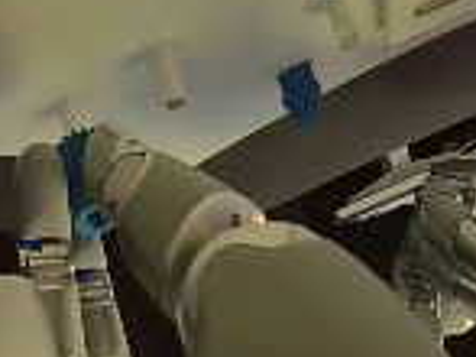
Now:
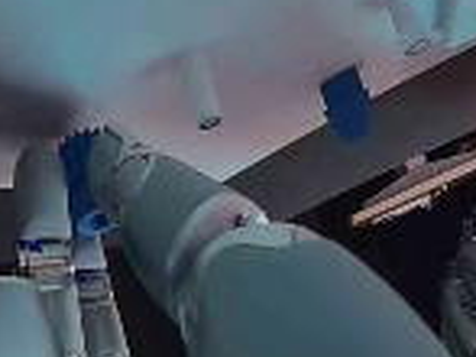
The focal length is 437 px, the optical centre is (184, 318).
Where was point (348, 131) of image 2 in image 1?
[302, 116]
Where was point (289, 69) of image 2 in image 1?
[244, 62]
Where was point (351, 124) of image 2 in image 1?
[303, 110]
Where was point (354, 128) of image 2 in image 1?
[304, 112]
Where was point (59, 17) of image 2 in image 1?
[60, 20]
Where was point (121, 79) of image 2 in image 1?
[106, 68]
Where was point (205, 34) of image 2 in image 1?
[172, 33]
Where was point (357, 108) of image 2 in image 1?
[311, 98]
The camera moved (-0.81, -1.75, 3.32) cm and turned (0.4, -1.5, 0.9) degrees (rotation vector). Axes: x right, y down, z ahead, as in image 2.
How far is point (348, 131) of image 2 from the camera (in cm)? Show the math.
Same point in image 1: (302, 116)
Lens distortion: too large to triangulate
Depth ≈ 17.7 cm
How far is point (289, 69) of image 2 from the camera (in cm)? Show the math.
Same point in image 1: (244, 62)
Lens distortion: too large to triangulate
Depth ≈ 15.7 cm
